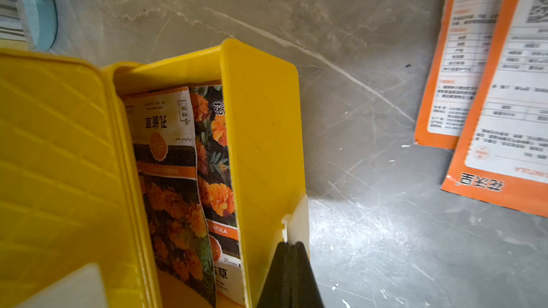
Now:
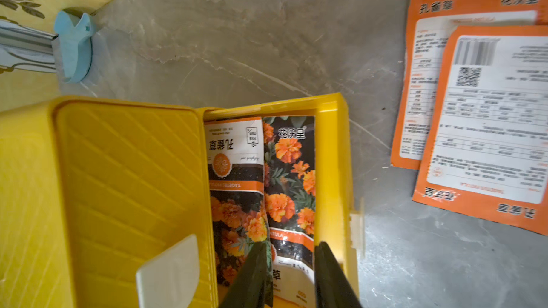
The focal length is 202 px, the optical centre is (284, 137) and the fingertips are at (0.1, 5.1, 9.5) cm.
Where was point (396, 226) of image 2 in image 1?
[416, 221]
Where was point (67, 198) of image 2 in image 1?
out of view
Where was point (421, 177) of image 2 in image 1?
[457, 159]
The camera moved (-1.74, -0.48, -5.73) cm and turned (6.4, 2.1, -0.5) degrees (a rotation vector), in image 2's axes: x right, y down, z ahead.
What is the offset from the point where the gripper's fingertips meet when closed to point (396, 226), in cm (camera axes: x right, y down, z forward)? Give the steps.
In image 1: (416, 221)
Lens distortion: small
Without the rotation = (416, 221) rotated by (-6.4, -2.1, 0.5) degrees = (412, 248)
Parallax in y = 248 - 226 = 22 px
Pixels from centre = 248 - 137 = 111 px
Depth = (focal length × move down - pixels from centre × move ahead) / parallax = (202 × (-0.48) - 111 × (-5.73)) / 22 = (-96.96 - (-636.03)) / 22 = 539.07 / 22 = 24.5 cm
Right of the camera ≈ 13.5 cm
Down from the camera ≈ 10.1 cm
Offset = (right, down, depth) - fingertips = (13.5, 10.1, 24.5) - (0.1, 5.1, 9.5) = (13.4, 5.0, 15.0) cm
Between the fingers? no
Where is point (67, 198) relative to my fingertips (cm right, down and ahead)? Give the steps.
In image 1: out of view, so can't triangulate
Estimated depth ≈ 8.2 cm
Right of the camera ≈ -8.9 cm
Down from the camera ≈ 2.3 cm
Offset = (right, down, depth) - fingertips = (-8.9, 2.3, 8.2) - (0.1, 5.1, 9.5) = (-9.0, -2.8, -1.3) cm
Between the fingers? no
